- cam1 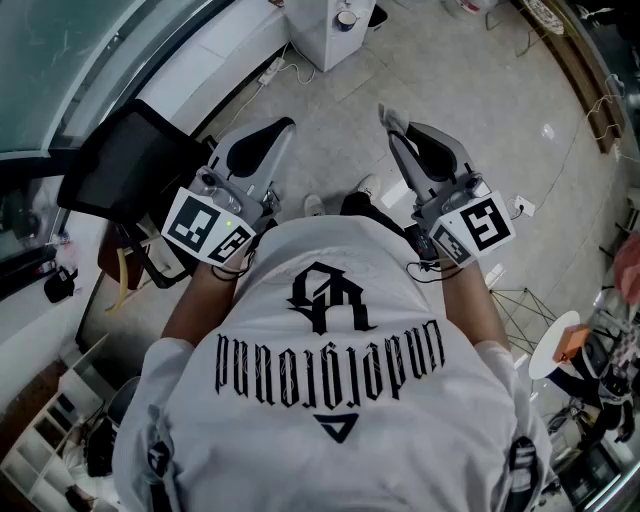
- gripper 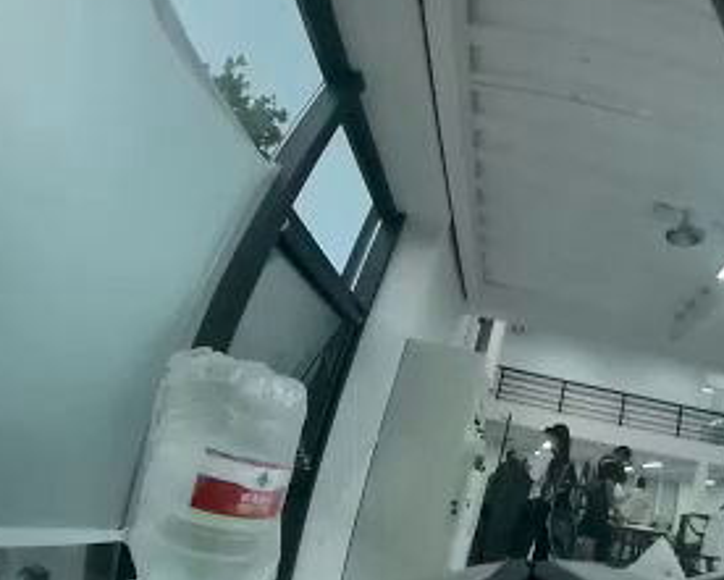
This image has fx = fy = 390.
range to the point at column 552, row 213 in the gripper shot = 236 cm
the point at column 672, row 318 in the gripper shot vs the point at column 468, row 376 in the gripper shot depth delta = 73 cm
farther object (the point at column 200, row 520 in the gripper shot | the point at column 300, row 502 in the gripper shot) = the point at column 300, row 502 in the gripper shot
